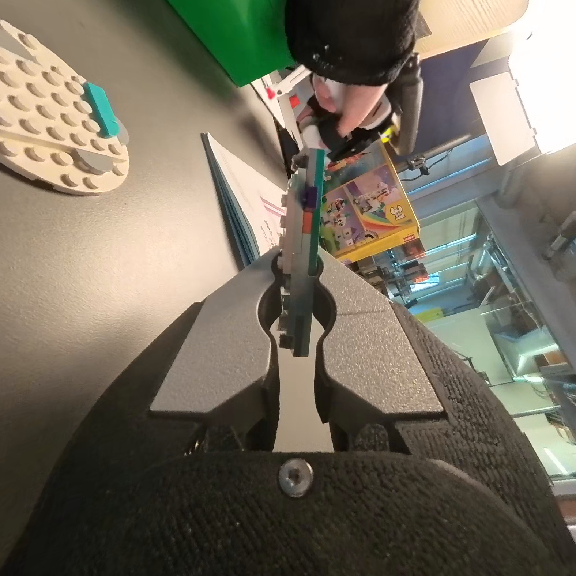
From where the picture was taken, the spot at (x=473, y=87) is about fifty-six centimetres away.
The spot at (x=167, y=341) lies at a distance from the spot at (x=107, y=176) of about eight centimetres.
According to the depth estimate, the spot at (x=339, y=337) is eight centimetres from the camera.
